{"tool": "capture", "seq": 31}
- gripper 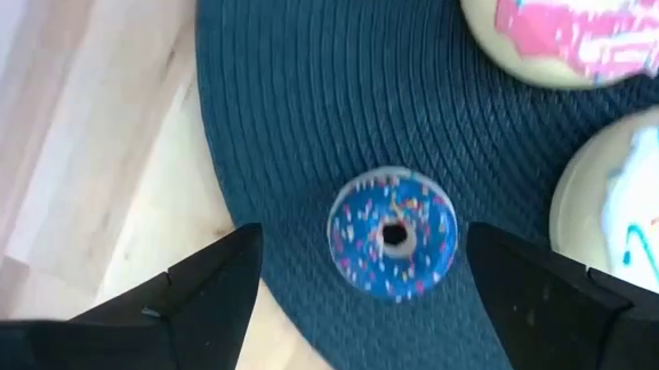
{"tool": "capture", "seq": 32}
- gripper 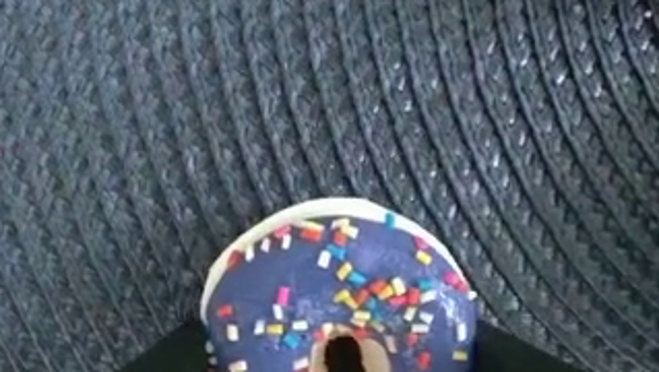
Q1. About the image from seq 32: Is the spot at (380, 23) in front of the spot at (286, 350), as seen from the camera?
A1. no

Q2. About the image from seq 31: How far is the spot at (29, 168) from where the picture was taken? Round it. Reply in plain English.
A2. 6 in from the camera.

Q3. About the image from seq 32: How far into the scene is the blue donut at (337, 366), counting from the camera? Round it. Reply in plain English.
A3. 4 in, roughly.

